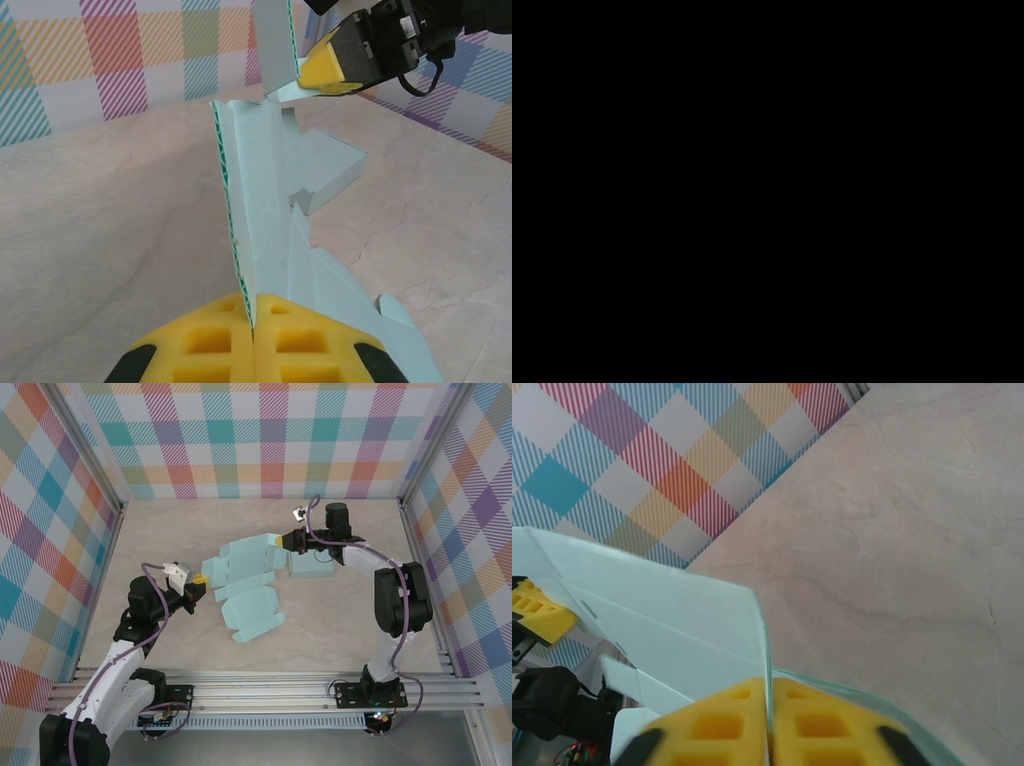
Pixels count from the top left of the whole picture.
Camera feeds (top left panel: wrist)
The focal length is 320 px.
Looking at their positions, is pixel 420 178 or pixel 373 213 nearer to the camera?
pixel 373 213

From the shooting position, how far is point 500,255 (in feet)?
1.33

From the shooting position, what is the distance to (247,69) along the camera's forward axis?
0.75 metres

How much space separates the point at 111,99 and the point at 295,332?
58.6 centimetres

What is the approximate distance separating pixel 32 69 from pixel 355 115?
0.60 metres

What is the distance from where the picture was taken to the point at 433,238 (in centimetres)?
41.8

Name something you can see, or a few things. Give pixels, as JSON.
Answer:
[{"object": "panel", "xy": [256, 200]}]

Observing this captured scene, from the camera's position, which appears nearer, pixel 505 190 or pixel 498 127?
pixel 505 190

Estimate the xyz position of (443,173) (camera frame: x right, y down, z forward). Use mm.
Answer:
(337, -33, 546)

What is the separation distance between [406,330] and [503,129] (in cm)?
57.9

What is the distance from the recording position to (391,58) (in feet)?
0.90

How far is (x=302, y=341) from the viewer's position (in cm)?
7.2

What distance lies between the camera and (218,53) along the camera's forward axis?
0.67 metres

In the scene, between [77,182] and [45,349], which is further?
[77,182]

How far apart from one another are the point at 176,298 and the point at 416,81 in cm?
73.7

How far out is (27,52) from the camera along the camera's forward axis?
1.438 ft

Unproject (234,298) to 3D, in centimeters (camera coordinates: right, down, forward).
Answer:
(-0.5, 2.9, 8.5)

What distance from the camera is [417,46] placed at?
0.877 ft
